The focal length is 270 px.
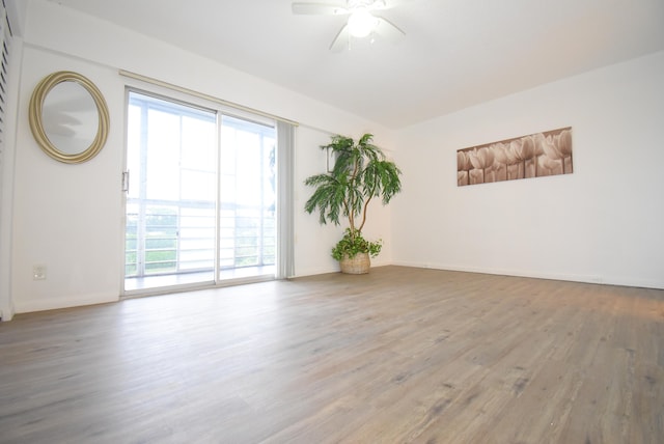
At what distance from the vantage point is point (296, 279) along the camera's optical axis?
400 centimetres

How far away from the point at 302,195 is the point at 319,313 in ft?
7.96

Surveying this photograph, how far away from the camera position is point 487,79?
150 inches

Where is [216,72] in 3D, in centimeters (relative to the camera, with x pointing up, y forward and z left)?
(188, 340, 145)

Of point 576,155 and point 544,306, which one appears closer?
point 544,306

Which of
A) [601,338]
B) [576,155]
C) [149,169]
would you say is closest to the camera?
[601,338]

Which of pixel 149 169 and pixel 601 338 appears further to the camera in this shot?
pixel 149 169

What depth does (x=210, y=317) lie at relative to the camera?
222cm

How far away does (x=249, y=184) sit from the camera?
5016mm

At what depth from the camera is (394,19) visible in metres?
2.69

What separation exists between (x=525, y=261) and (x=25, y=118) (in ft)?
19.9

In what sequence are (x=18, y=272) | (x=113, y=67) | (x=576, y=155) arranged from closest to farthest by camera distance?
(x=18, y=272) < (x=113, y=67) < (x=576, y=155)

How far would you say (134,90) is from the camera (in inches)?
116

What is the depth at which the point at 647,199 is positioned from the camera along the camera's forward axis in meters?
3.24

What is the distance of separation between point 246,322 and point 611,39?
15.8 feet

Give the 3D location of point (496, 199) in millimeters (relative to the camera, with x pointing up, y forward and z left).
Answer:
(365, 4430, -2691)

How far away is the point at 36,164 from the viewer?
7.86ft

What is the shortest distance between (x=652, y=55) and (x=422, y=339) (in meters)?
4.55

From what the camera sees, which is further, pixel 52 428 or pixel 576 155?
pixel 576 155

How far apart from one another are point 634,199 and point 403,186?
3.27m

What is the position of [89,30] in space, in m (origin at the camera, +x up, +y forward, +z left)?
(1.85, 2.61, 2.34)

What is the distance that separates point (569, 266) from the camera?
3.72 meters

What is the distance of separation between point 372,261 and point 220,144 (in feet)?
11.5
